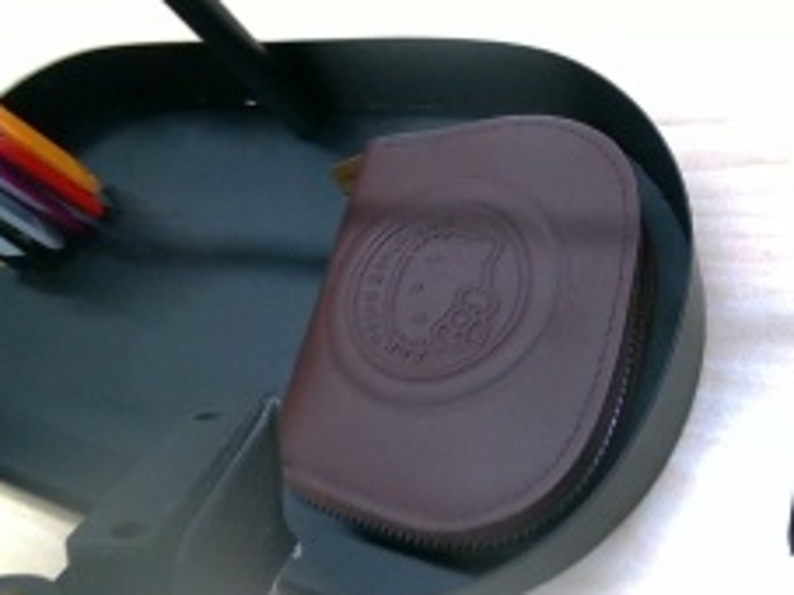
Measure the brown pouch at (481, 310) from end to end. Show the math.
True size ≈ 10.9 cm
Endpoints: (408, 539), (544, 116)
Apparent size = √((544 − 408)² + (539 − 116)²) = 444 px
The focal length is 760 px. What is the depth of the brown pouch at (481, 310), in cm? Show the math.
Distance from the camera = focal length × true size / apparent size = 760 × 10.9 / 444 = 18.7 cm
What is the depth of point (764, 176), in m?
0.195
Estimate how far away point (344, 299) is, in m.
0.198
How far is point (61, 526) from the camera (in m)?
0.240
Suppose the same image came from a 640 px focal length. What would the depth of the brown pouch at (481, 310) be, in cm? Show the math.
Distance from the camera = focal length × true size / apparent size = 640 × 10.9 / 444 = 15.7 cm
